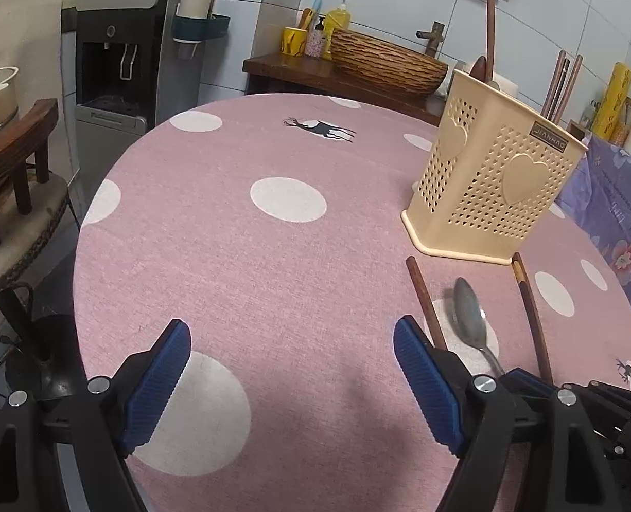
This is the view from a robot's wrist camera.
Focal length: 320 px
Q1. Next: pixel x=490, y=154 or pixel x=234, y=146, which is closer to the camera? Answer in JSON.
A1. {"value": "pixel x=490, y=154"}

Q2. Which one's further back, pixel x=381, y=283 or pixel x=276, y=344? Answer in JSON.
A2. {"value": "pixel x=381, y=283"}

Q3. Does the camera see pixel x=42, y=324 from a shorter distance than pixel x=136, y=425? Answer in JSON.
A3. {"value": false}

